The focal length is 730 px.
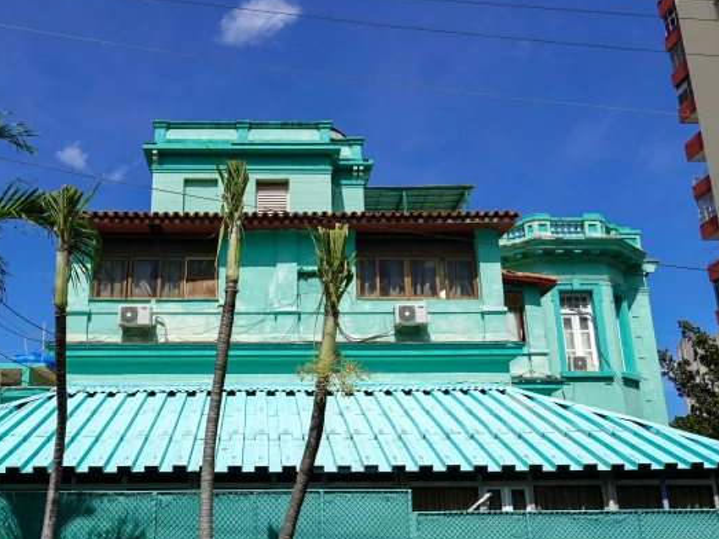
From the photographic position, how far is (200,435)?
14084 mm

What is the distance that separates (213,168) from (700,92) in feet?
103

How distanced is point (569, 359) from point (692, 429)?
13.9ft

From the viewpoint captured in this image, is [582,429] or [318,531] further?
[582,429]

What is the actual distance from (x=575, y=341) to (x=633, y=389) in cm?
246

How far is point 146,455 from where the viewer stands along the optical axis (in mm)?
13089

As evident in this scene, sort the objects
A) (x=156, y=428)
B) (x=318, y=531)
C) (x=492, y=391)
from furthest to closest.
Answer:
(x=492, y=391) → (x=156, y=428) → (x=318, y=531)

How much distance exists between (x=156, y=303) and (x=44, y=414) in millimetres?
3803

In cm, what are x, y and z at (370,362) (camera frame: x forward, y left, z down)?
(1765, -25, 226)

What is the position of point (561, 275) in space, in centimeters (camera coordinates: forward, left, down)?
(2536, -679, 23)

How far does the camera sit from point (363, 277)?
18.5 metres

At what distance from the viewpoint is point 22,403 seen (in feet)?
52.3

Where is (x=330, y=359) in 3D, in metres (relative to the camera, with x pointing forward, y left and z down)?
(8.86, 0.36, 1.10)

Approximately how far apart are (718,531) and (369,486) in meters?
6.13

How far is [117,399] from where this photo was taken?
16.0m

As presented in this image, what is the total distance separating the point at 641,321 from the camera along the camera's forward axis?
26358mm

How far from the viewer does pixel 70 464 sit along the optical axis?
12559 mm

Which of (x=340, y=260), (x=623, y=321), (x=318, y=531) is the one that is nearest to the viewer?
(x=340, y=260)

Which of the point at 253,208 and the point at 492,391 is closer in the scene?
the point at 492,391

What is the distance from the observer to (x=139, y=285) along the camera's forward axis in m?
17.8

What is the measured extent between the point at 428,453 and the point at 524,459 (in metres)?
1.74

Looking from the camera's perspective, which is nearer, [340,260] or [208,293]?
[340,260]

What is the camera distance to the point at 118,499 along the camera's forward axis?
11782 millimetres
